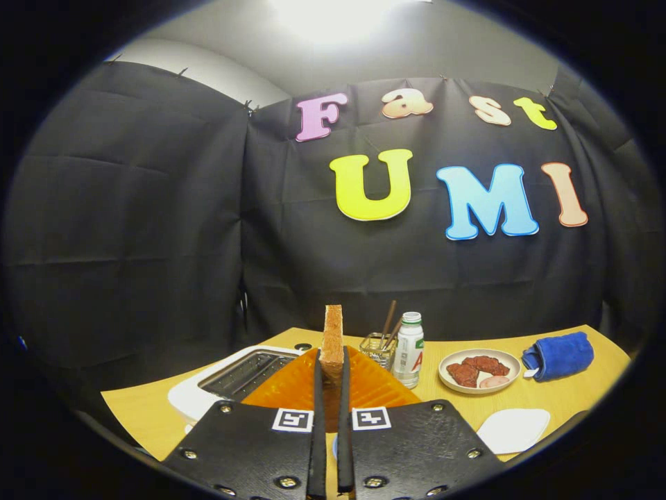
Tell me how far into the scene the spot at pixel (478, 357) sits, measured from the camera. The depth is 40.5 cm.
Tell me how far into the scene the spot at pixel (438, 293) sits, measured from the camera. The depth is 67.3 cm.
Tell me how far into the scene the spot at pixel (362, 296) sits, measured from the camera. The depth is 77.5 cm.
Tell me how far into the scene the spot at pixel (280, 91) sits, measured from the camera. The depth is 120.9 cm.
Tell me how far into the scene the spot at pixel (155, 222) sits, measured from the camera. The depth is 61.0 cm.
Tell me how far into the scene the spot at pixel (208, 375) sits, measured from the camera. The depth is 22.0 cm.
